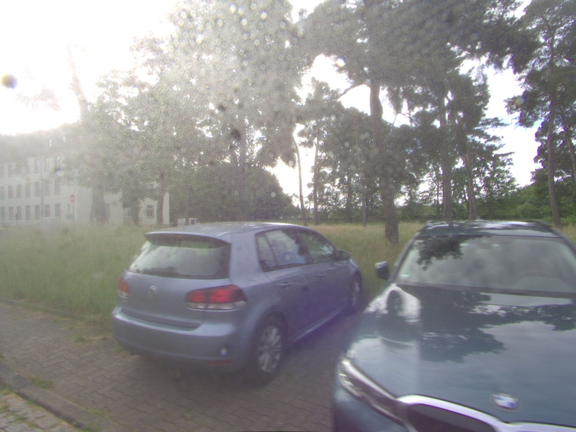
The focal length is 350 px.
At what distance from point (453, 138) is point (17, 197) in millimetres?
69725

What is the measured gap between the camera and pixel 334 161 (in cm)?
5277

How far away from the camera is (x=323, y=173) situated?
55481mm

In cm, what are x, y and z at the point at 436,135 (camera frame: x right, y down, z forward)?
(316, -164, 769)

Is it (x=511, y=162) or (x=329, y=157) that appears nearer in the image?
(x=511, y=162)

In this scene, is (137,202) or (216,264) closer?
(216,264)

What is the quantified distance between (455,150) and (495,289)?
7356 millimetres

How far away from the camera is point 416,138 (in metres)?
8.53

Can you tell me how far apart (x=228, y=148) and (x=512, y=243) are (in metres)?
20.3

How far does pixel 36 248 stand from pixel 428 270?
780 cm

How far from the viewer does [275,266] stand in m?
3.74

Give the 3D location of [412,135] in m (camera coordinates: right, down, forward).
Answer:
(2.73, -1.69, 7.88)

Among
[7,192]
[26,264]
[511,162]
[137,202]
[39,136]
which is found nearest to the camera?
[26,264]

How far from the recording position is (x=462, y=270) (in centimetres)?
390

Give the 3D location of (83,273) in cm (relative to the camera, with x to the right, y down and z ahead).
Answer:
(-334, 91, 564)

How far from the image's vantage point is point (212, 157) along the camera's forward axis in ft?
72.5

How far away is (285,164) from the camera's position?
23.5 meters

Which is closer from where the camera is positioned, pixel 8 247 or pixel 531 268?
pixel 531 268

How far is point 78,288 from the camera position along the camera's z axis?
5722mm

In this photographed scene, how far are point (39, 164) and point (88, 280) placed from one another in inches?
2461

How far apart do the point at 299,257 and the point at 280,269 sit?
1.77 feet

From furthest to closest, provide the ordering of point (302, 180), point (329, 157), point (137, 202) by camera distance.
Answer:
point (329, 157), point (302, 180), point (137, 202)

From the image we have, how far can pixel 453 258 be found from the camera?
3.93 meters
